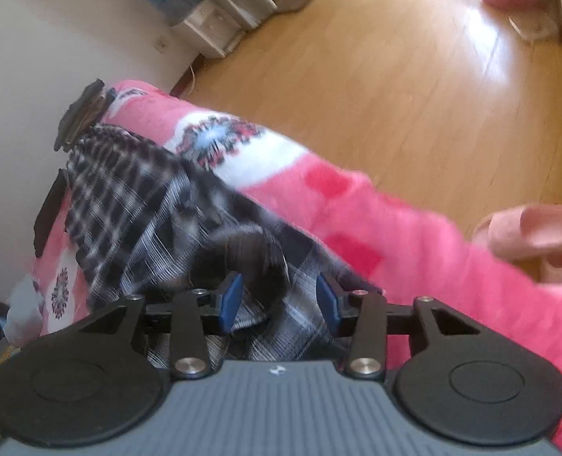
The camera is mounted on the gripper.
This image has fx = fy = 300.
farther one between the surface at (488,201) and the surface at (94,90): the surface at (94,90)
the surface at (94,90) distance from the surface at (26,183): 1331 millimetres
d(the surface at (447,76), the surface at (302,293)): 928 millimetres
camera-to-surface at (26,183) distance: 1431 millimetres
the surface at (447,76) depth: 740 millimetres
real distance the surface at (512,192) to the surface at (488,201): 71 millimetres
